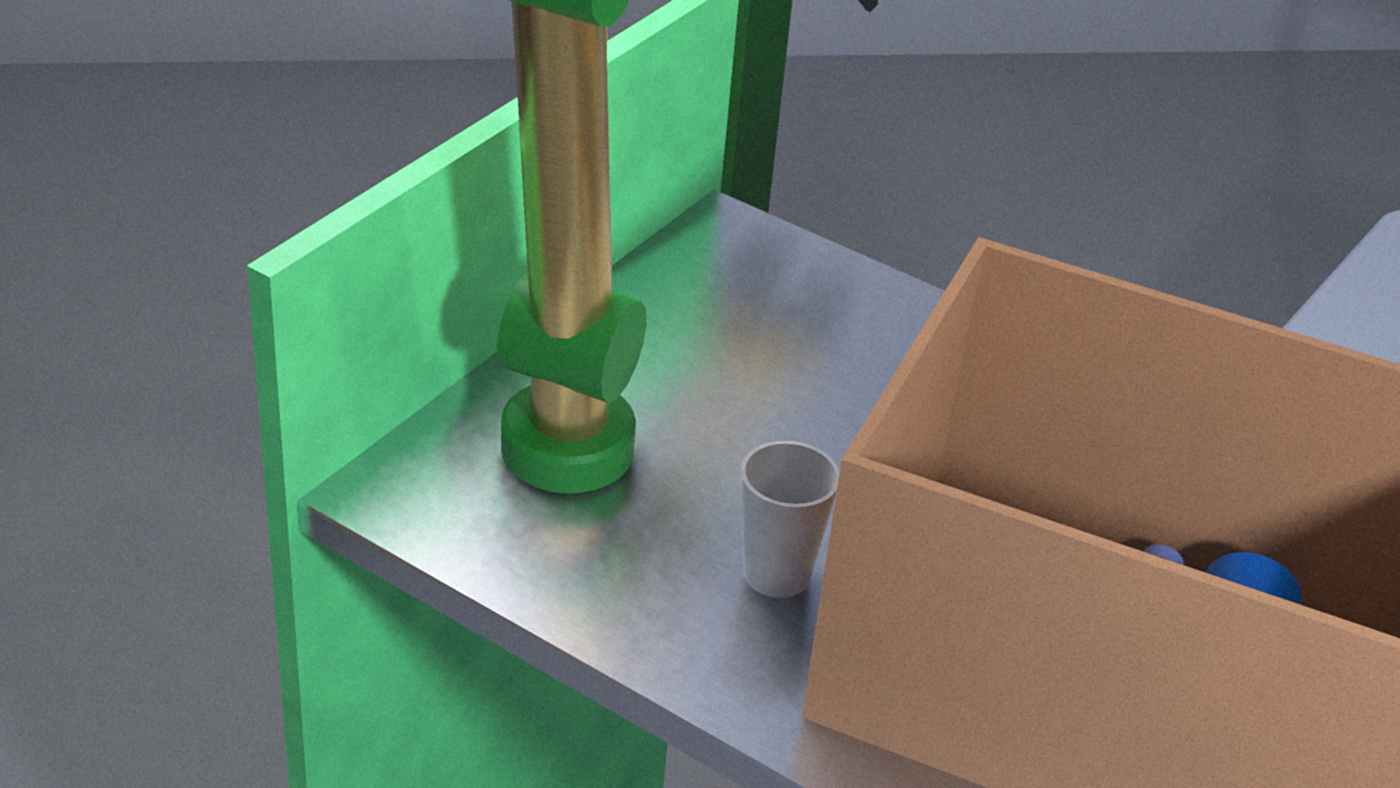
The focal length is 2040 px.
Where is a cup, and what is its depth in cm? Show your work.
Pixel: (781, 526)
Opposite edges: (790, 441), (790, 596)
Size in the image = 596 - 441 = 155 px
Physical size: about 10.6 cm
Depth = focal length * physical size / size in the image = 2040 * 10.6 / 155 = 139.5 cm
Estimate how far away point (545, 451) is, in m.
1.44
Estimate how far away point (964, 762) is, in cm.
127.4
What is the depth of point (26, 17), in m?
3.58
